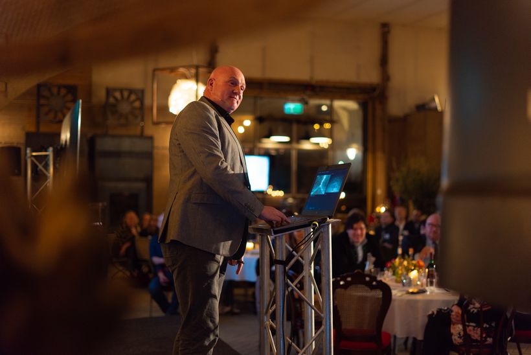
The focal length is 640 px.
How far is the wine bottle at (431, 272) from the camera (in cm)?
507.0
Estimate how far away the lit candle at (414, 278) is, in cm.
517.6
